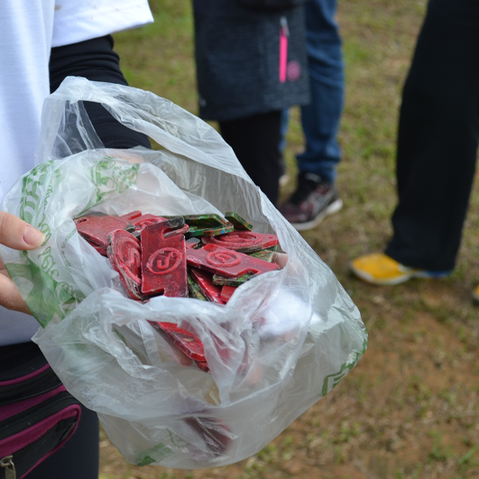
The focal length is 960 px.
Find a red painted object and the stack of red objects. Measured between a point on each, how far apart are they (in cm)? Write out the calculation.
Red painted object: at (226, 262), depth ≈ 94.0 cm
Stack of red objects: at (179, 260), depth ≈ 93.2 cm
Gap in the image plane ≈ 4.6 cm
Depth gap = 94.0 - 93.2 = 0.8 cm
Total distance = √(gap in the image plane² + depth gap²) = √(4.6² + 0.8²) = 4.7 cm
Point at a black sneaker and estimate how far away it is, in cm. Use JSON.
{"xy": [310, 202], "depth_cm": 260.3}
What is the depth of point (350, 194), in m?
2.769
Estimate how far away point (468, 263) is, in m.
2.358
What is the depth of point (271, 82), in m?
1.955
